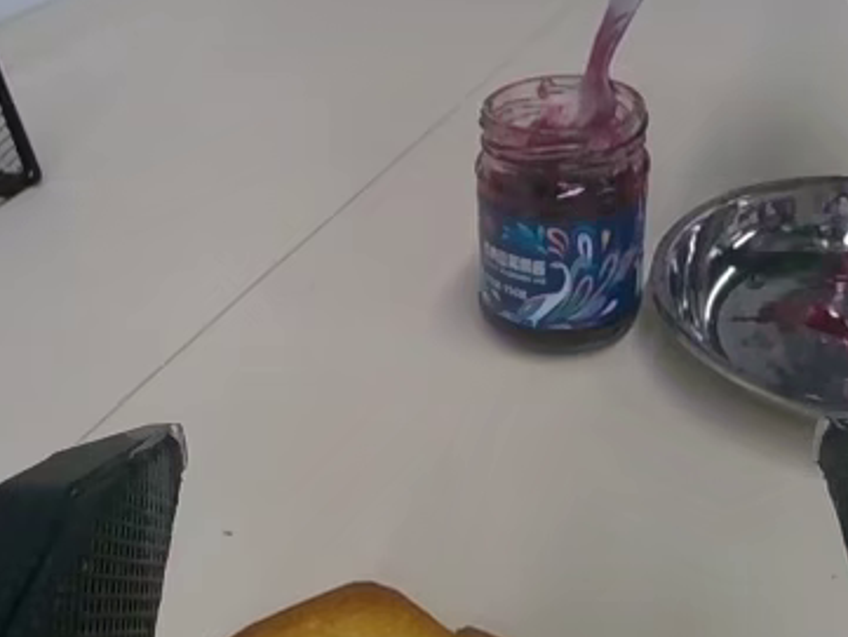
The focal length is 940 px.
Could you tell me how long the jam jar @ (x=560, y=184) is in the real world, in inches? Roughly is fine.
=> approximately 3in
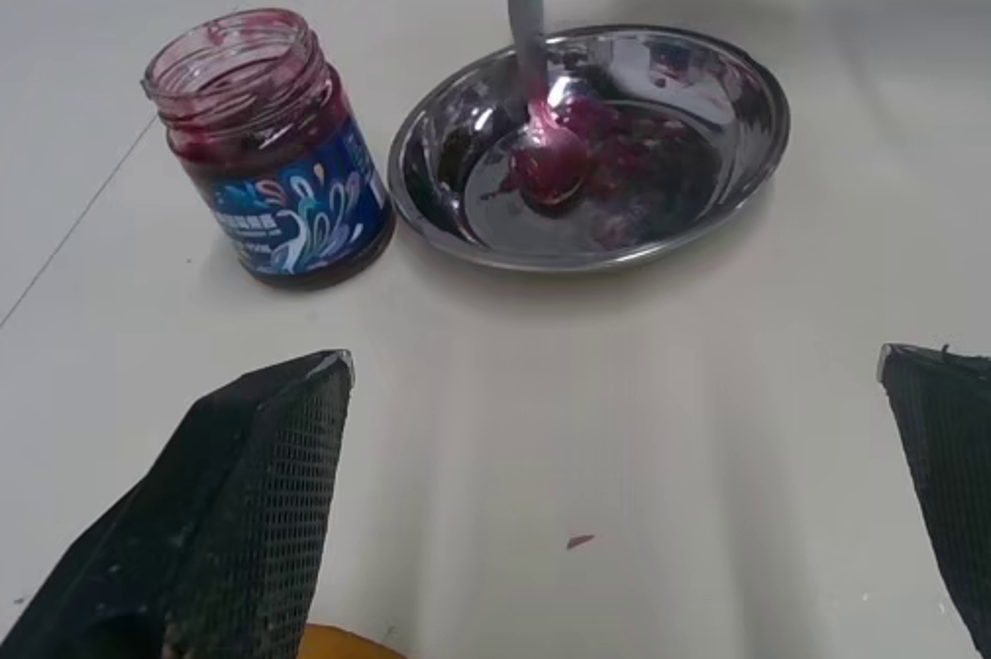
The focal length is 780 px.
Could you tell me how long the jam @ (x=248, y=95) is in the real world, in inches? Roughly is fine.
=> approximately 3in
